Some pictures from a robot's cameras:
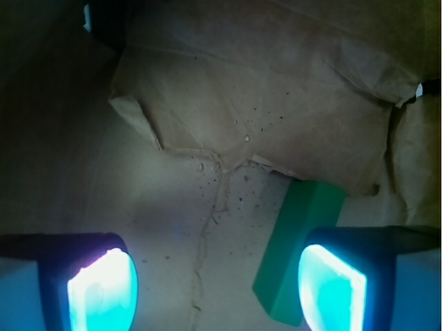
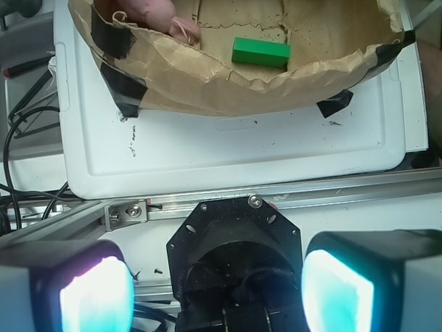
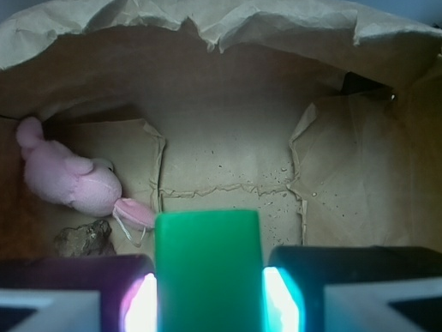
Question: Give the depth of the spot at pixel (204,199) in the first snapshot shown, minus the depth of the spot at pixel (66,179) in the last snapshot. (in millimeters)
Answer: -56

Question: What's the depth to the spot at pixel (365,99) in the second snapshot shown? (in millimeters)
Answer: 294

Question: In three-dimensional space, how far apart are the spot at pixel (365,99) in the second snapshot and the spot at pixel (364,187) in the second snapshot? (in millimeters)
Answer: 109

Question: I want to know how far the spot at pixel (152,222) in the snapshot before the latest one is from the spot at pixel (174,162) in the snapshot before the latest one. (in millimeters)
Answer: 76

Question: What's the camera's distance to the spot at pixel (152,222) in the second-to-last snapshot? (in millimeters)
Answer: 277

